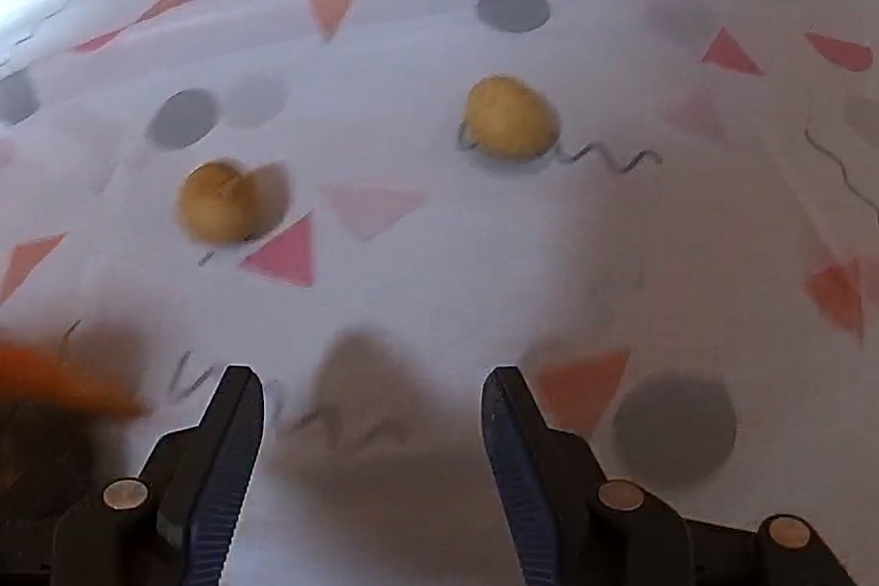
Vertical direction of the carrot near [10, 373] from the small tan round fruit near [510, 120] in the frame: down
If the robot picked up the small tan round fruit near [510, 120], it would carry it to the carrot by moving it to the left in the frame.
